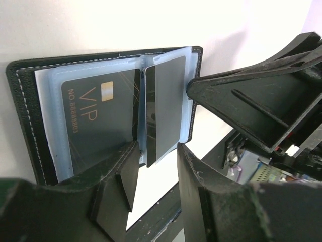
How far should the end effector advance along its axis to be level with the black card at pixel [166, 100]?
3.8 centimetres
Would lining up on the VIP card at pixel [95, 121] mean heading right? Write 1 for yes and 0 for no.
0
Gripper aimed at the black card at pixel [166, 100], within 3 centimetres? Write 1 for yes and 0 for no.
1
